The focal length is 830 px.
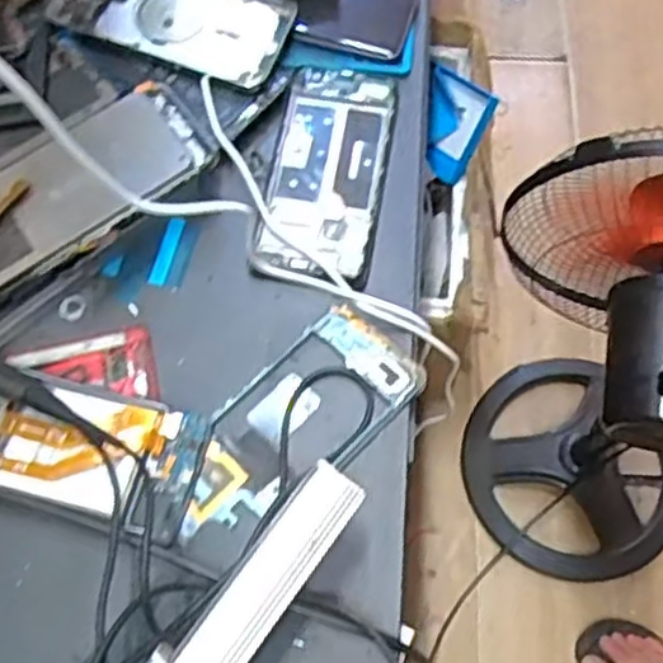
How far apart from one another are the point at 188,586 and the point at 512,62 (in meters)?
1.333

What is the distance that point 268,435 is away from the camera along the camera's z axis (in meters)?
0.475

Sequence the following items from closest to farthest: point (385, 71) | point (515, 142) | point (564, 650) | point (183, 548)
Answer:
point (183, 548) → point (385, 71) → point (564, 650) → point (515, 142)

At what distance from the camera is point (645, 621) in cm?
115.6

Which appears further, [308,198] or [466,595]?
[466,595]

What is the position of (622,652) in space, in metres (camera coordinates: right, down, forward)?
(0.384, 0.421, 1.103)

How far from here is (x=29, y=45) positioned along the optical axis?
0.551 meters

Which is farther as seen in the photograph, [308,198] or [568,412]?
[568,412]

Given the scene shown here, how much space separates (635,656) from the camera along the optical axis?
1.100 meters

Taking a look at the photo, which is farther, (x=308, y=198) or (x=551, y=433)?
(x=551, y=433)

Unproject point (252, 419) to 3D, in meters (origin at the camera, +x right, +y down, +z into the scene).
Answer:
(-0.045, 0.050, 0.477)

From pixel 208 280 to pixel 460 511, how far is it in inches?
31.55

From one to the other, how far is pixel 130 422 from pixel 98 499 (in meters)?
0.044

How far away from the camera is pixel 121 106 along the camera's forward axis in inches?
20.41

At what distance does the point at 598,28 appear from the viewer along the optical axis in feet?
5.042

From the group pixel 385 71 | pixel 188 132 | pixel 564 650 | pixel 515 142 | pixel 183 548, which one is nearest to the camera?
pixel 183 548

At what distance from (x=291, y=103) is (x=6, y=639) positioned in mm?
359

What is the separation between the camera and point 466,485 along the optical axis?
4.025 feet

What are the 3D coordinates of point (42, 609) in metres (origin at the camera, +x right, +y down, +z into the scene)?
(-0.149, 0.143, 0.443)

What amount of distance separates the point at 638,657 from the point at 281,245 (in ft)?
2.864

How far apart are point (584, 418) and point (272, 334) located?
2.742 feet

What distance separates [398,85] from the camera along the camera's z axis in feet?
1.840

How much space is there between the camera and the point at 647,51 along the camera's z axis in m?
1.530
